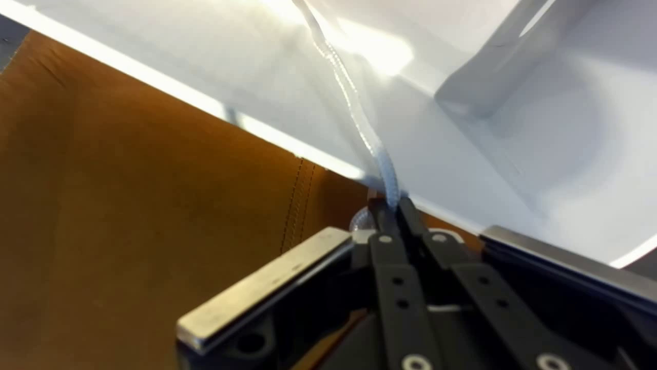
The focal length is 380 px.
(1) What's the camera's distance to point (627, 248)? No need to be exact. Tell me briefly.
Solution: I'd estimate 191 millimetres.
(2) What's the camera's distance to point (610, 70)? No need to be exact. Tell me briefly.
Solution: I'd estimate 233 millimetres.
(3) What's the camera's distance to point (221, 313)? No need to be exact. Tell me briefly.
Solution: I'd estimate 87 millimetres.
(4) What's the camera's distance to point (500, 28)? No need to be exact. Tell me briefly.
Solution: I'd estimate 266 millimetres.
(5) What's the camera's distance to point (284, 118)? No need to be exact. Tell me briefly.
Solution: I'd estimate 158 millimetres.
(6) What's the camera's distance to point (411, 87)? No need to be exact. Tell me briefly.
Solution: I'd estimate 285 millimetres.
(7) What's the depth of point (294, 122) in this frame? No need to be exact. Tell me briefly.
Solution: The depth is 160 millimetres.
